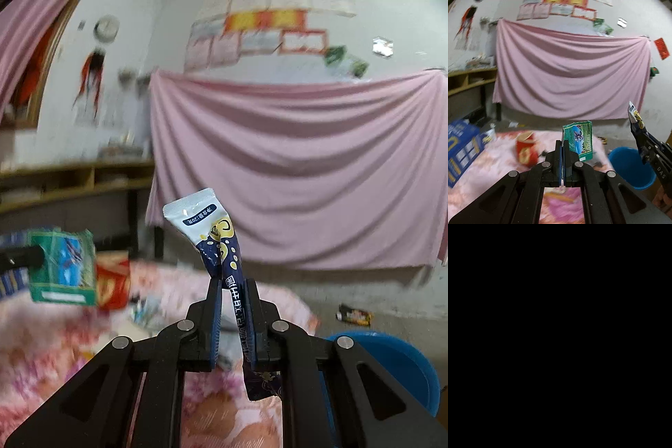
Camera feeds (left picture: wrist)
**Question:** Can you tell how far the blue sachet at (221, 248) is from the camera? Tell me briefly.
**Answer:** Looks like 12.3 centimetres.

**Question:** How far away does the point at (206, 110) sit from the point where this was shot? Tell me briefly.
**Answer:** That's 109.0 centimetres.

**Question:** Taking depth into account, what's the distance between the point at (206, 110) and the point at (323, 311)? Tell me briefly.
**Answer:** Roughly 130.5 centimetres.

